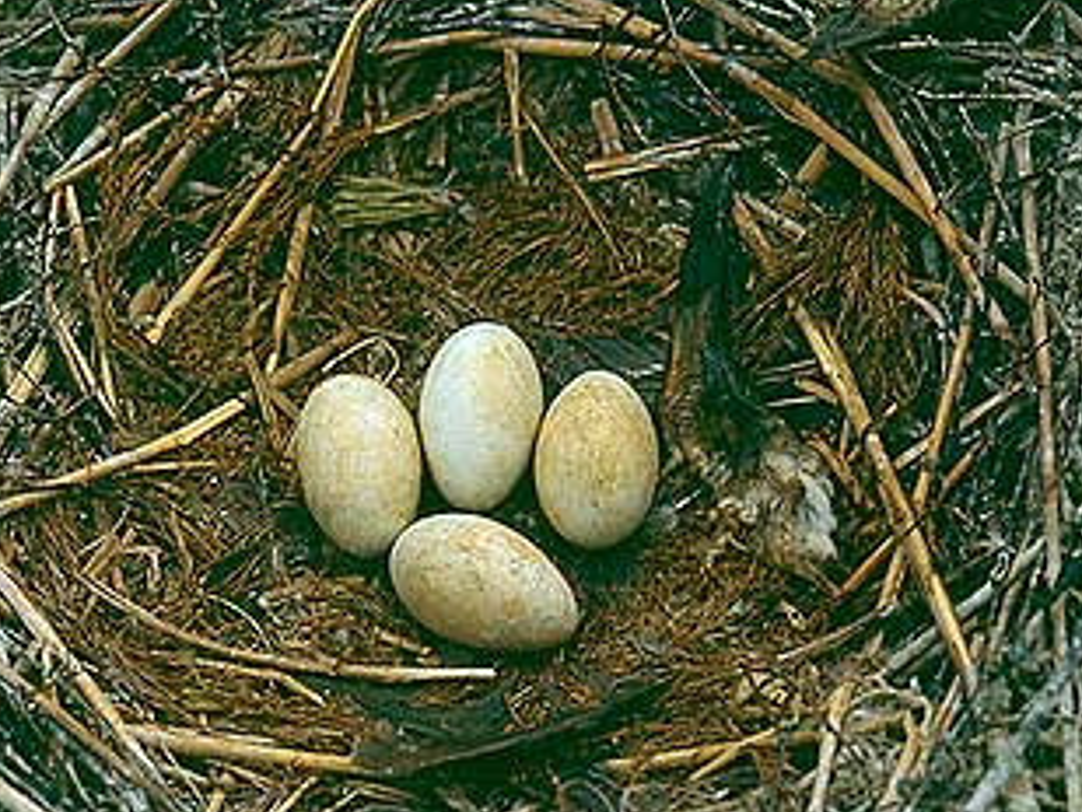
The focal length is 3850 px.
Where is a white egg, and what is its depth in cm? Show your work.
Location: (481, 414)
Opposite edges: (470, 509), (488, 323)
Span in pixels = sqrt((488 - 470)**2 + (509 - 323)**2) = 187 px
Physical span ~ 6.1 cm
Distance = focal length * physical span / span in pixels = 3850 * 6.1 / 187 = 125.6 cm
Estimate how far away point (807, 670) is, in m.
1.20
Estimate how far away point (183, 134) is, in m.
1.32
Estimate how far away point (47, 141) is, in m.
1.31
